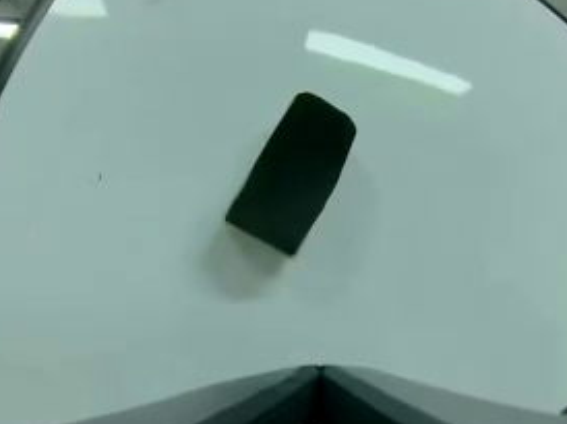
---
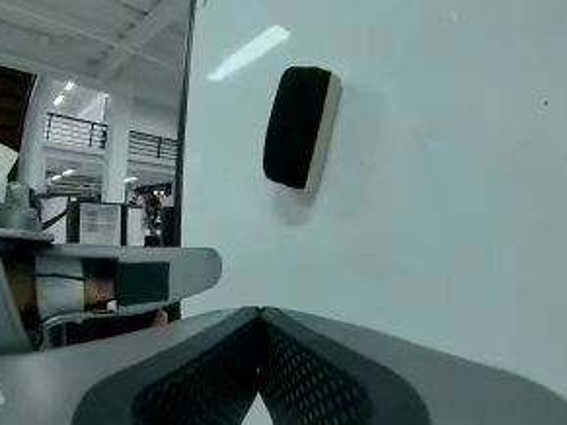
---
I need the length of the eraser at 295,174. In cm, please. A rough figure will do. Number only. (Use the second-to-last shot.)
10

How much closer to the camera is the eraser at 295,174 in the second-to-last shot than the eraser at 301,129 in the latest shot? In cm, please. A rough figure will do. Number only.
5

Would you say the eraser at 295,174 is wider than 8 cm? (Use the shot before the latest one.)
No

